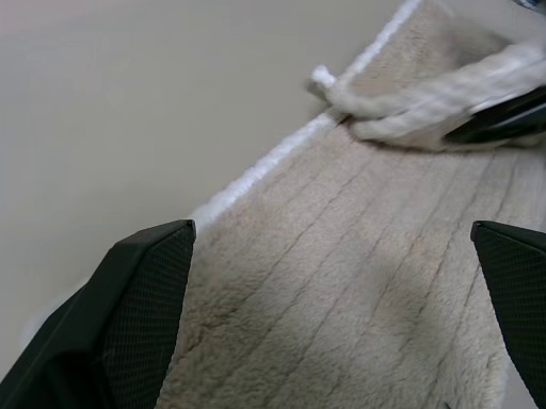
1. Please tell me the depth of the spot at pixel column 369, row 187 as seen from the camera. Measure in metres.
0.184 metres
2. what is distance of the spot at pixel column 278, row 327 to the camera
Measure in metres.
0.131 metres
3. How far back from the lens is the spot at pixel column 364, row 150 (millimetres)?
202 millimetres
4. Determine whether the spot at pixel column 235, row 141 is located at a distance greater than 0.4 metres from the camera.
no
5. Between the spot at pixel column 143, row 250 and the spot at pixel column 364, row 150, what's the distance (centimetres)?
14.6 centimetres
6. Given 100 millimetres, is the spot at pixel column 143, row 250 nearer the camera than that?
yes
